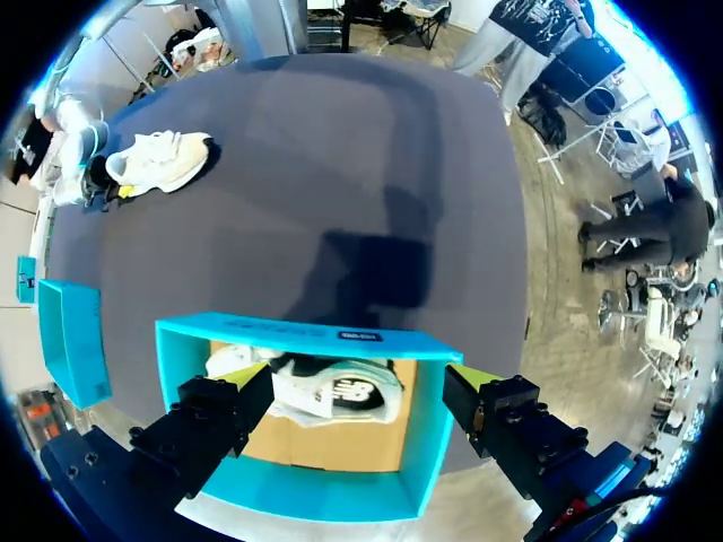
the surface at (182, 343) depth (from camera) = 265mm
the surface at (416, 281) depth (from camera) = 382mm
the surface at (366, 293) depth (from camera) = 376mm
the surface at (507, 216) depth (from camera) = 404mm
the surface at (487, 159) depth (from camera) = 410mm
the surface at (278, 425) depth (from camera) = 344mm
